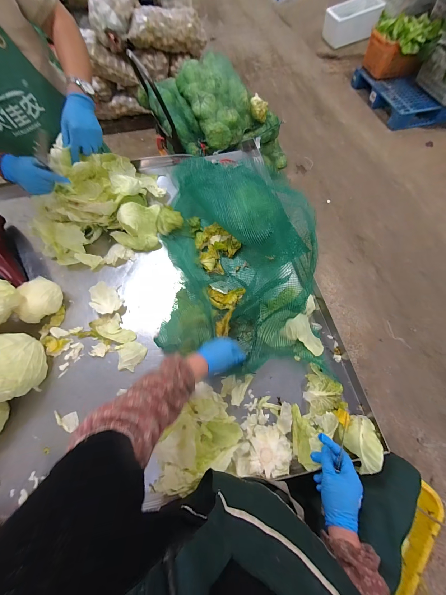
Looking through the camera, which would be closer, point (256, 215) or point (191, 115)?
point (256, 215)

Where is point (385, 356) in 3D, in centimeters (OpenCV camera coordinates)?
(98.6, 36.0, 137.4)

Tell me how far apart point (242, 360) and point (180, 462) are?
0.254m

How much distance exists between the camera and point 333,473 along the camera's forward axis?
0.427m

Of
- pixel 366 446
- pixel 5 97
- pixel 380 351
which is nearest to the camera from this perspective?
pixel 366 446

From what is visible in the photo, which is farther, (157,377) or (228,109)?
(228,109)

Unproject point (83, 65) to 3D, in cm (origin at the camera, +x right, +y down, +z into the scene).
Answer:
(-43.9, -73.3, 71.6)

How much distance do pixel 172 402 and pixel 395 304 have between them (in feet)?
5.644

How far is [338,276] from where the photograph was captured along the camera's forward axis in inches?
63.18

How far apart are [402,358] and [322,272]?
0.705 meters

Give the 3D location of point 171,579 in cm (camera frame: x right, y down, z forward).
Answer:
(-3.4, 18.4, 14.8)

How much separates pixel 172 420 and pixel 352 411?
433mm

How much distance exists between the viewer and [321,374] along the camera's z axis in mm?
555

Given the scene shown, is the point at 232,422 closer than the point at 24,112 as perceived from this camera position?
Yes

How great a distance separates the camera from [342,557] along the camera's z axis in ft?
1.129

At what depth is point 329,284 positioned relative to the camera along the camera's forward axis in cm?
162.9

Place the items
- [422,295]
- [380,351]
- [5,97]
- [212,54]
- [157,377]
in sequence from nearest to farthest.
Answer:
[157,377], [5,97], [380,351], [422,295], [212,54]

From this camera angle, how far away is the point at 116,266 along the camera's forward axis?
743 mm

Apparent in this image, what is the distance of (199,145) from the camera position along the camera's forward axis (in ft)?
5.568

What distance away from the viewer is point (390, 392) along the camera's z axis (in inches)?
51.80

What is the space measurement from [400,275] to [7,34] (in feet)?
7.348

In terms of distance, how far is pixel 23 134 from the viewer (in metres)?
0.753

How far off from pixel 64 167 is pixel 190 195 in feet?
1.241
